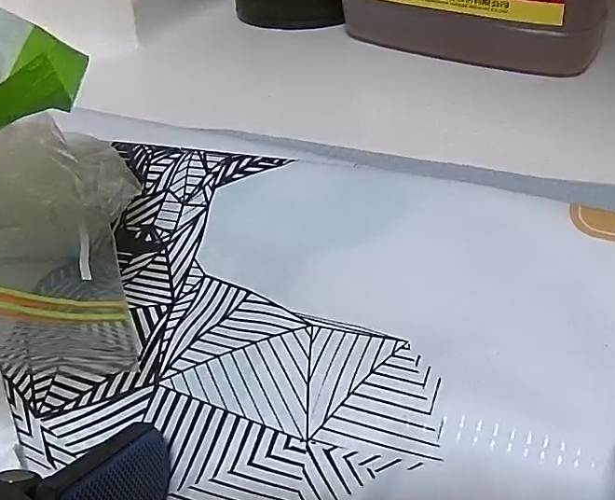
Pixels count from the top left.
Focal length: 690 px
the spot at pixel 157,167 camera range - 22 cm
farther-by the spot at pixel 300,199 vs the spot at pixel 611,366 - 6 cm
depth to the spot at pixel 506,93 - 29 cm
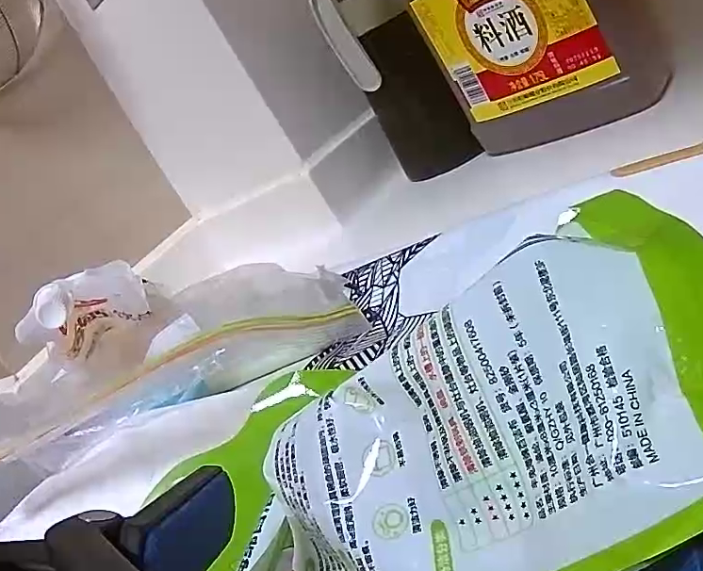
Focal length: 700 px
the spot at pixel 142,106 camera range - 55 cm
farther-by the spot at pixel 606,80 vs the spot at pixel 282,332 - 10 cm
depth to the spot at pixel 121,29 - 51 cm
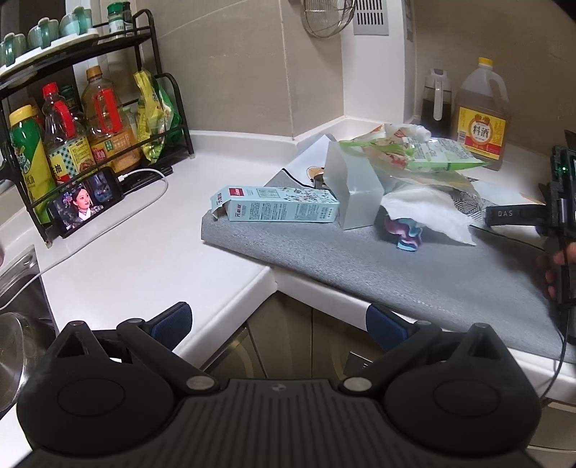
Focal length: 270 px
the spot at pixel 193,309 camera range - 25 cm
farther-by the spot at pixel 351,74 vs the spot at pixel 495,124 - 12 cm
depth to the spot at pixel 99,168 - 44 cm
